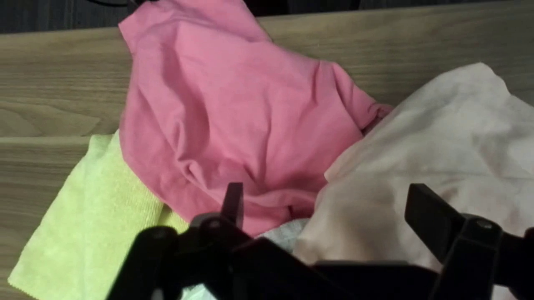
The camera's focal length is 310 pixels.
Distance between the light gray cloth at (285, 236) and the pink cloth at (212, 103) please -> 11.4 cm
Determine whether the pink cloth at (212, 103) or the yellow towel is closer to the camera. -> the pink cloth
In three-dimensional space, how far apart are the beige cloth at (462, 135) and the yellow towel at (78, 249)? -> 32.2 cm
